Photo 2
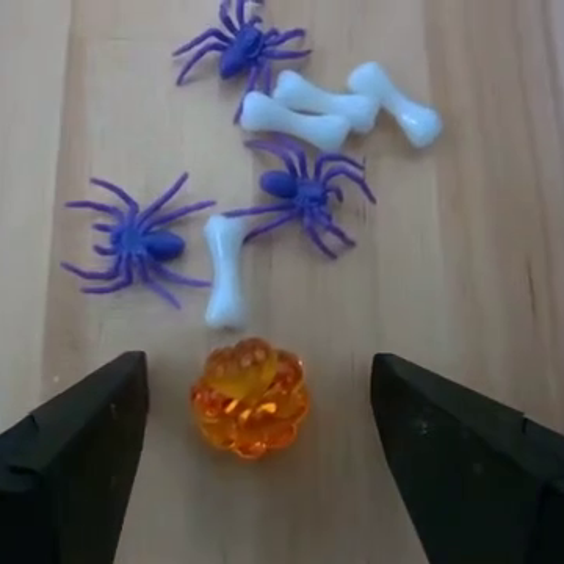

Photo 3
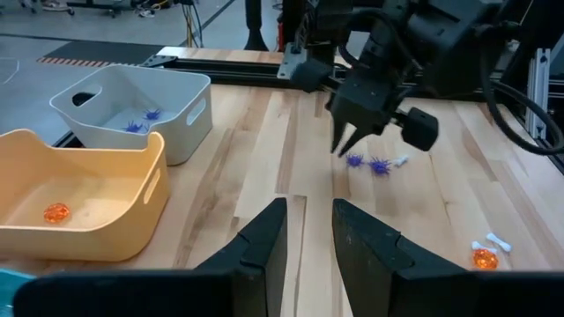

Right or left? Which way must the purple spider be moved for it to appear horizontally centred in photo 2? right
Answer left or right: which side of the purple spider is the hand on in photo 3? left
